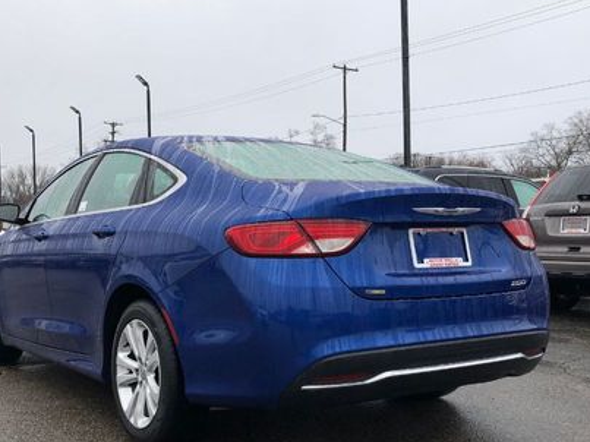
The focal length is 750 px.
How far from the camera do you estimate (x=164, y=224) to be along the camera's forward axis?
3.53 metres

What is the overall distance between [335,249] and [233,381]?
0.70 m

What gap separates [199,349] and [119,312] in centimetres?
89

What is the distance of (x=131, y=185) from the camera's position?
4.08 m

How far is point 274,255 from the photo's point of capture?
3.04 m

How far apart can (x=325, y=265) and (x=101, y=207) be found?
177 centimetres

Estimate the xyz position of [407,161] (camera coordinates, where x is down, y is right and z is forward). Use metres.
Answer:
(-1.37, 2.61, 17.58)

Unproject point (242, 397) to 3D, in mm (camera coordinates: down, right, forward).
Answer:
(737, -220, 3106)

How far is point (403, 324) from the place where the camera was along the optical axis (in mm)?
3153

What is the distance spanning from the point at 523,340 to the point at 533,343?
98 mm

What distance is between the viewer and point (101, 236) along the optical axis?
13.2 feet

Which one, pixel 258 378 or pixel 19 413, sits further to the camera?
pixel 19 413

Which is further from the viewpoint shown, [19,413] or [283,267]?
[19,413]

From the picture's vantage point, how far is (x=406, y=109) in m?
16.8

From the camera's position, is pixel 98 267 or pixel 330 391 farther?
pixel 98 267

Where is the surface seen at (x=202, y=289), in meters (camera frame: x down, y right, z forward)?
(0.29, -0.40, 3.20)

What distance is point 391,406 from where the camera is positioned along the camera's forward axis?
4479 mm

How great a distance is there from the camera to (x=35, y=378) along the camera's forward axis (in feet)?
17.7

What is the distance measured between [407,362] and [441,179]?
7.06 metres

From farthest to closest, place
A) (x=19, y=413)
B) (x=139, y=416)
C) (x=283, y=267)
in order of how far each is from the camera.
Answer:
1. (x=19, y=413)
2. (x=139, y=416)
3. (x=283, y=267)

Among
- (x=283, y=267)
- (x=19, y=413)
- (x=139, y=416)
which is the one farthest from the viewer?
(x=19, y=413)

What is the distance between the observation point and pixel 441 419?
4.16m

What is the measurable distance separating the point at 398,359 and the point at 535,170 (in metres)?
77.5
